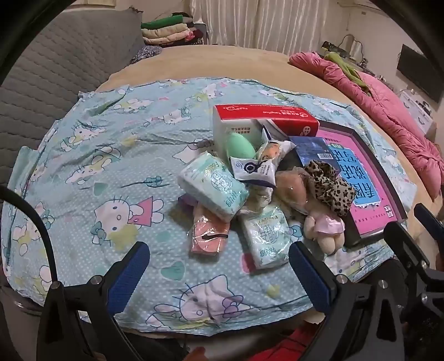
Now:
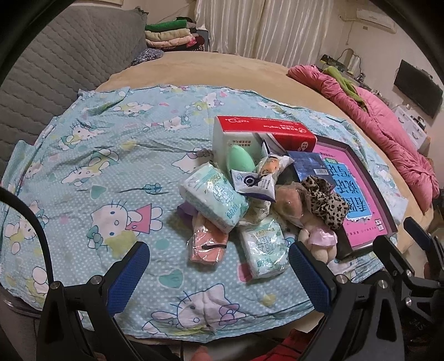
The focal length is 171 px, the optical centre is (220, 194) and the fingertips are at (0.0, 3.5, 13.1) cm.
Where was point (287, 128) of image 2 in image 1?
[287, 113]
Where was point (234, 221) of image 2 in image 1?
[234, 209]
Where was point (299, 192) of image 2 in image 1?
[302, 177]
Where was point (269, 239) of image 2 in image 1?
[272, 228]
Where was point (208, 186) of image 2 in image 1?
[206, 175]
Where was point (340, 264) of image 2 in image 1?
[348, 252]
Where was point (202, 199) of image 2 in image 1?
[200, 188]
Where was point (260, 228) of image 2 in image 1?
[262, 216]
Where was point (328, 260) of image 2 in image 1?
[336, 249]
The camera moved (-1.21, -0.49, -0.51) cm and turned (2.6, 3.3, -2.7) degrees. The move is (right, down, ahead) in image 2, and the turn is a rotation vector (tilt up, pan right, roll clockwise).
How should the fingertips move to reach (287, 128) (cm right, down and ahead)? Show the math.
Same point in image 1: (287, 113)
Lens distortion: too large to triangulate
Depth by eye ≈ 26.6 cm
Right of the camera ≈ 11.7 cm
Down from the camera ≈ -11.4 cm
Offset = (right, down, depth) − fingertips = (11.7, -11.4, 26.6) − (0.0, 3.5, 13.1) = (11.7, -14.9, 13.5) cm
Would the fingertips close on that exact spot? no
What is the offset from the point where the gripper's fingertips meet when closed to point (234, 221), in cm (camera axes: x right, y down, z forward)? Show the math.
Same point in image 1: (234, 209)
Lens distortion: small
With the camera's turn undone = (234, 209) rotated by (-2.6, -3.3, 2.7) degrees = (223, 217)
Parallax in x = 223 − 234 = -11 px
Pixels from centre = 223 − 220 = 3 px
Depth = (focal length × move right − pixels from centre × move ahead) ÷ parallax = (171 × (-1.21) − 3 × (-0.51)) ÷ (-11) = (-206.91 − (-1.53)) ÷ (-11) = -205.38 ÷ (-11) = 18.7 cm
Right of the camera = (x − centre x) × depth ÷ focal length = (234 − 220) × 18.7 ÷ 171 = 1.5 cm
Down from the camera = (y − centre y) × depth ÷ focal length = (221 − 194) × 18.7 ÷ 171 = 3.0 cm
Offset = (right, down, depth) − fingertips = (1.5, 3.0, 18.7) − (0.0, 3.5, 13.1) = (1.5, -0.5, 5.6) cm
Would the fingertips close on that exact spot? no
